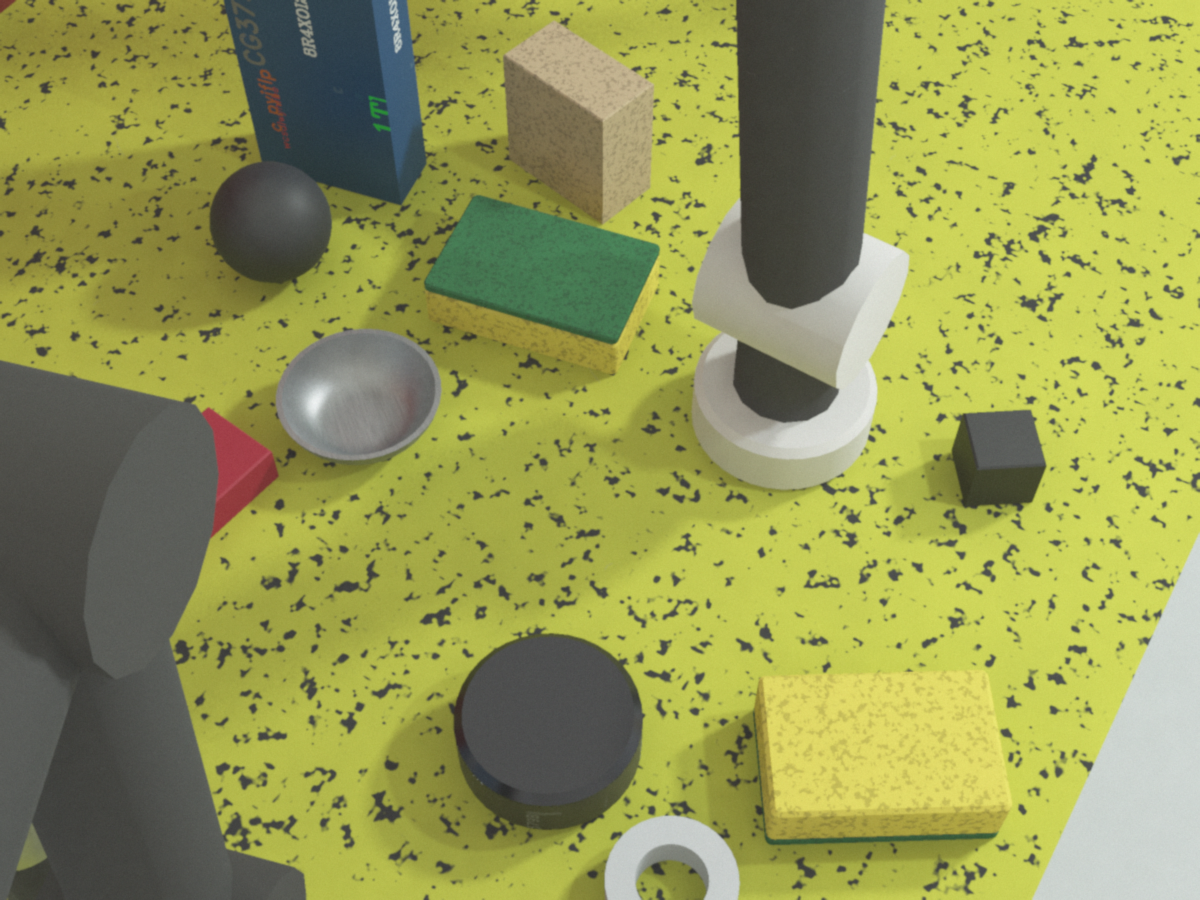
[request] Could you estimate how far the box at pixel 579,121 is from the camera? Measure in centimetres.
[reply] From the lens, the box at pixel 579,121 is about 88.8 centimeters away.
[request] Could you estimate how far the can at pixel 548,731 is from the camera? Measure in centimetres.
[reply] From the lens, the can at pixel 548,731 is about 71.5 centimeters away.
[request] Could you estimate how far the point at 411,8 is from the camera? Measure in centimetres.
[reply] From the lens, the point at 411,8 is about 104.8 centimeters away.
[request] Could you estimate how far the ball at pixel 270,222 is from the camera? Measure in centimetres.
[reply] From the lens, the ball at pixel 270,222 is about 86.1 centimeters away.
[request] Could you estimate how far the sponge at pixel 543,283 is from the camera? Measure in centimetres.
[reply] From the lens, the sponge at pixel 543,283 is about 86.9 centimeters away.
